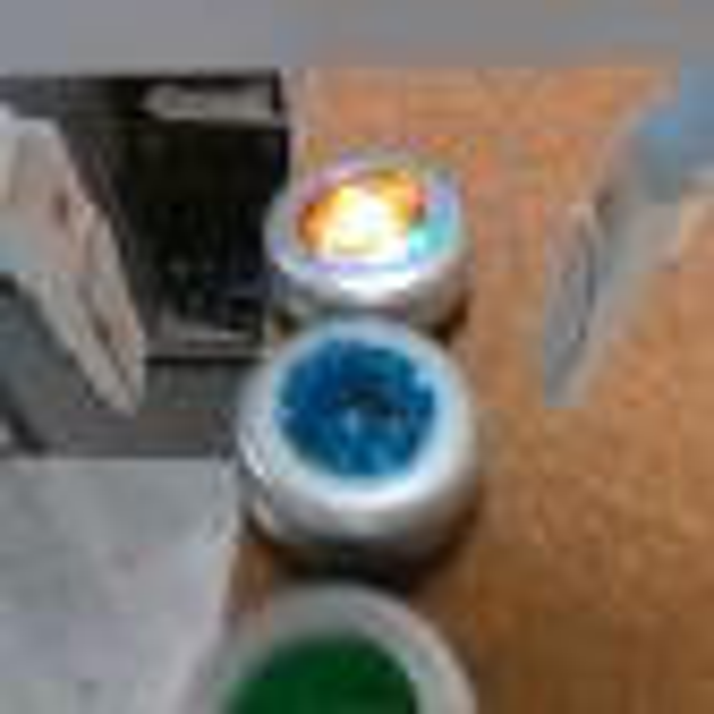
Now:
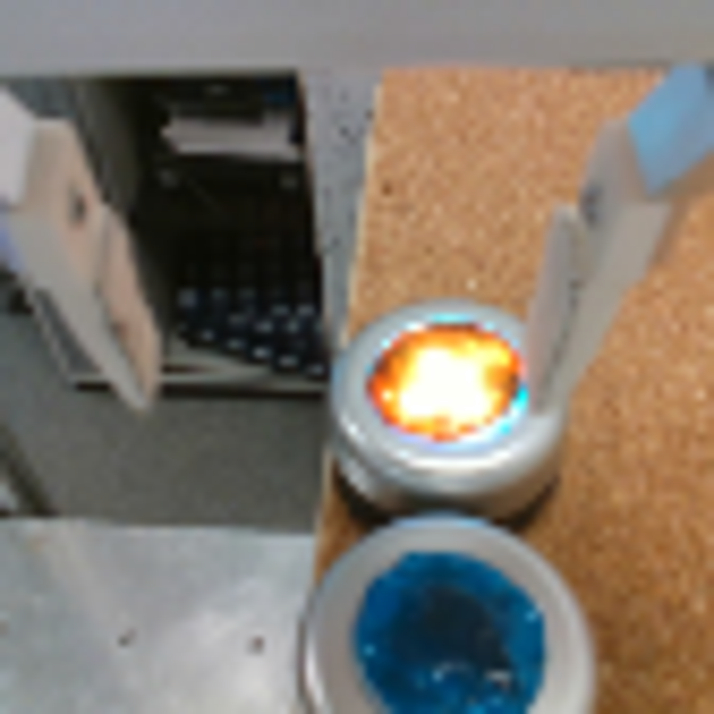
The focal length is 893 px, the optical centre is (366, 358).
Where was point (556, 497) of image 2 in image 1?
[467, 322]
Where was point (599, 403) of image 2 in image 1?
[510, 251]
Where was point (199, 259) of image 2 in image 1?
[187, 230]
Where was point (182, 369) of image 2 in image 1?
[172, 342]
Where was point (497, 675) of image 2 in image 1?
[394, 428]
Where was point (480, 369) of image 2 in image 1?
[393, 205]
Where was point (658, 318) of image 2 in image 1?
[566, 181]
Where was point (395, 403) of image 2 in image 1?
[319, 236]
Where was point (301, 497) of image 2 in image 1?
hidden
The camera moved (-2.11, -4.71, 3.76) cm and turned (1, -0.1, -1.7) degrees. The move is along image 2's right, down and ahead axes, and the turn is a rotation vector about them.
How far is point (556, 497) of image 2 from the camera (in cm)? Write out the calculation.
Match in image 1: (467, 322)
Lens distortion: small
Corrected for the turn = (467, 322) rotated by (-1, 0.1, 1.7) degrees = (469, 341)
Shift in y = 341 - 497 = -156 px
Pixels from centre = 341 - 358 = -17 px
Depth = (focal length * move down - pixels from centre * move ahead) / shift = (893 * (-4.71) - (-17) * 3.76) / (-156) = (-4206.03 - (-63.92)) / (-156) = -4142.11 / (-156) = 26.6 cm
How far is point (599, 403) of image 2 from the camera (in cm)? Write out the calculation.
Match in image 1: (510, 251)
Lens distortion: small
Corrected for the turn = (510, 251) rotated by (-1, 0.1, 1.7) degrees = (514, 271)
Shift in y = 271 - 403 = -132 px
Pixels from centre = 271 - 358 = -87 px
Depth = (focal length * move down - pixels from centre * move ahead) / shift = (893 * (-4.71) - (-87) * 3.76) / (-132) = (-4206.03 - (-327.12)) / (-132) = -3878.91 / (-132) = 29.4 cm
